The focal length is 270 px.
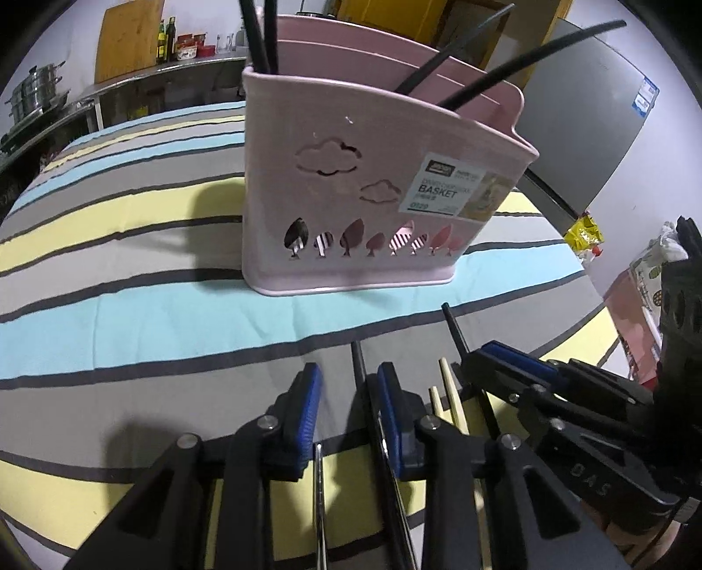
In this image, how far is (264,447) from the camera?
6.9cm

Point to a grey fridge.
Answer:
(583, 122)

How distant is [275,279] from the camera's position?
13.9 centimetres

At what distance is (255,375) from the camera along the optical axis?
4.59 inches

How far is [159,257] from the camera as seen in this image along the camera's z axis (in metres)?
0.14

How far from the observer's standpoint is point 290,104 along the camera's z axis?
67mm

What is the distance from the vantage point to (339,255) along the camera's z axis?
0.455 ft

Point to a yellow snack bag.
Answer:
(583, 234)

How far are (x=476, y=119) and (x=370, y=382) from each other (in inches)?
6.36

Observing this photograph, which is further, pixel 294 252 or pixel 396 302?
pixel 396 302

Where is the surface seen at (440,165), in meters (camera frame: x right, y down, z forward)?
(0.040, -0.058, 0.100)

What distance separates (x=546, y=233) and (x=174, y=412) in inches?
15.81

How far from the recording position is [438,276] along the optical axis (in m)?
0.18

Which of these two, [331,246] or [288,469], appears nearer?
[288,469]

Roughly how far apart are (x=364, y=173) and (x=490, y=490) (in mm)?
121

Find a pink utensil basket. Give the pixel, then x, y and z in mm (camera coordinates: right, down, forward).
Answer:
(351, 210), at (2, -40, 114)

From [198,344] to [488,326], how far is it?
17.6 cm

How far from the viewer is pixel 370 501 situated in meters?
0.10

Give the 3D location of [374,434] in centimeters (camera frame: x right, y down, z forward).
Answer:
(1.2, 6.1, 11.2)

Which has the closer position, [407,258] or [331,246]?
[331,246]
